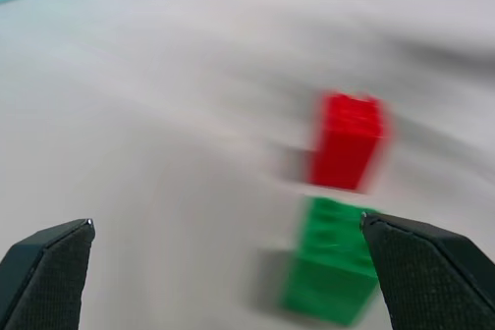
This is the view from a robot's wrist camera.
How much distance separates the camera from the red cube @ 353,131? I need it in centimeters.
18.5 cm
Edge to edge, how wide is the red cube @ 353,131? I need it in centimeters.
2.8 cm
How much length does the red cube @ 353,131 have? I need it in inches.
1.8 in
